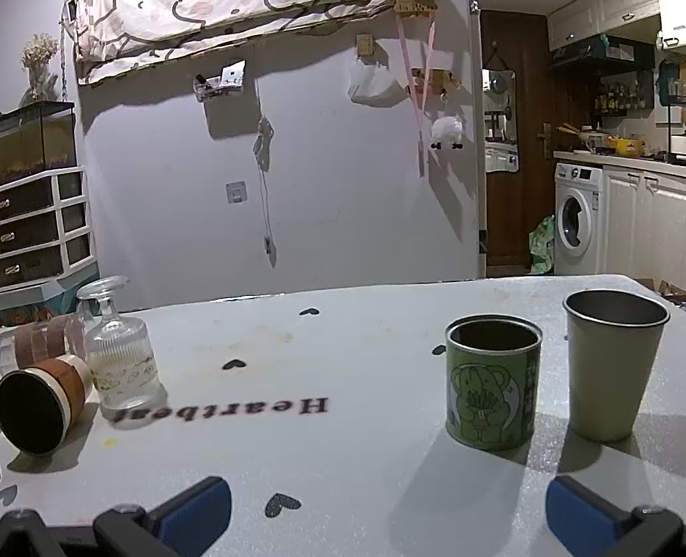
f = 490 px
The range from the camera to the surface at [136, 114] is 1252 mm.
The camera is separated from the surface at [517, 502] by 275 mm.
From the lens, the surface at [493, 555] is about 235 mm away.
Between the surface at [550, 94] and the surface at [349, 212], the one that lies farther from the camera is the surface at [550, 94].
